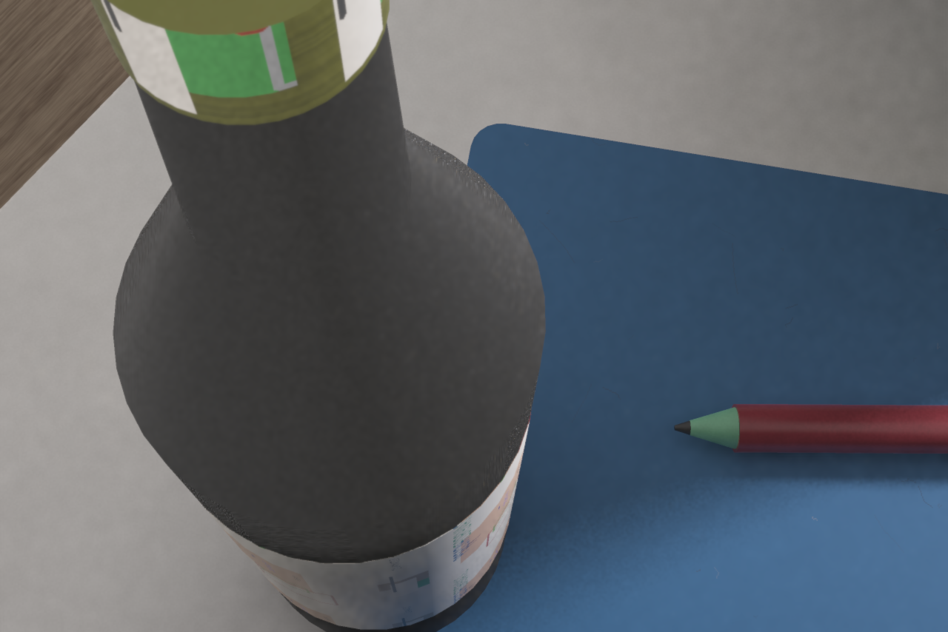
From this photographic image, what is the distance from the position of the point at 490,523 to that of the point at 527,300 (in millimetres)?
83

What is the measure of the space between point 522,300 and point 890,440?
222mm

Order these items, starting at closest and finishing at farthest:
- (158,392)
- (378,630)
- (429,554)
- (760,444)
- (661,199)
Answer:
1. (158,392)
2. (429,554)
3. (378,630)
4. (760,444)
5. (661,199)

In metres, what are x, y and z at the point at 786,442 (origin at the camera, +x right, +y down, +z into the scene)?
(0.096, 0.039, 0.403)

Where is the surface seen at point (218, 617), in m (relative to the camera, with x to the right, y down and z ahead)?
(-0.077, 0.091, 0.396)

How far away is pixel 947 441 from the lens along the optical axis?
1.324ft

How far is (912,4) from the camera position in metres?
0.47

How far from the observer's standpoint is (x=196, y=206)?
0.525 feet

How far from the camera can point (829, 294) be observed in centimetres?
43.3

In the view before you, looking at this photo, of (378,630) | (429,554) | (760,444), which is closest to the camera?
(429,554)

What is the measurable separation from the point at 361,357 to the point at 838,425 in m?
0.25

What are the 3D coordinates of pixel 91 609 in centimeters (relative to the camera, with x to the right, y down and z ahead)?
(-11.5, 8.9, 39.6)

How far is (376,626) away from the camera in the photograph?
1.145 ft

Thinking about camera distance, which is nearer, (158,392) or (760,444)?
(158,392)

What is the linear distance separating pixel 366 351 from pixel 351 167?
4.3 cm

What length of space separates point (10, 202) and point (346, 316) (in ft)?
0.97

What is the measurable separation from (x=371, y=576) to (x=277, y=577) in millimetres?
39

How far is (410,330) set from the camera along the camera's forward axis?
191 millimetres

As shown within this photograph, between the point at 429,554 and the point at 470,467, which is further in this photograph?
the point at 429,554

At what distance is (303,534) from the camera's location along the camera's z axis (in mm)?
224

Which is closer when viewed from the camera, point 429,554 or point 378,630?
point 429,554

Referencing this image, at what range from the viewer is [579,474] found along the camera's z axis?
0.41 metres

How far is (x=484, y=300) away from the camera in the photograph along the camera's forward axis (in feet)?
0.68
